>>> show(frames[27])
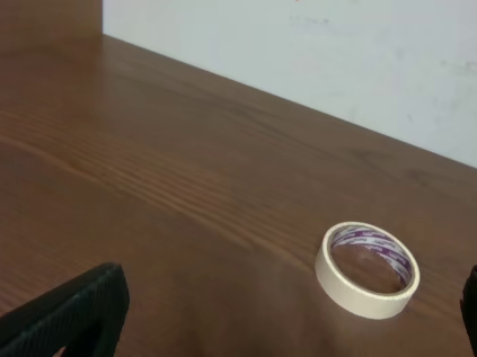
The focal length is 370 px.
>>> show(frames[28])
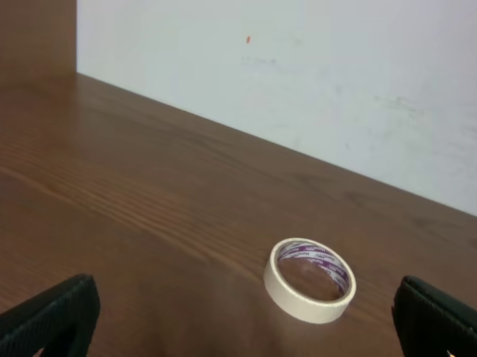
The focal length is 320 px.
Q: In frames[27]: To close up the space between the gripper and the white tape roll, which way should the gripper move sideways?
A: right
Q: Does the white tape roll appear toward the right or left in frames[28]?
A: right
